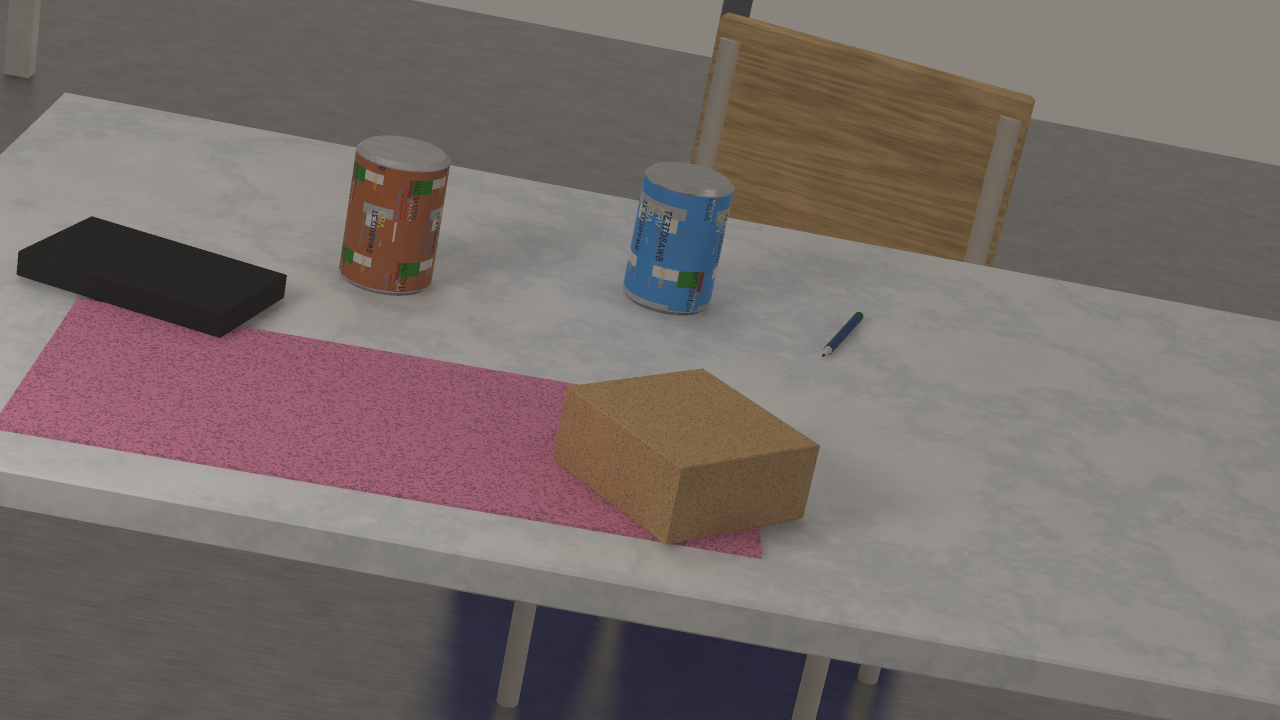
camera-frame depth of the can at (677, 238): 1.81m
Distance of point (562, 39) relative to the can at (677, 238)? 4.30m
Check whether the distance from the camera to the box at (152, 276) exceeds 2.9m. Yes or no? no
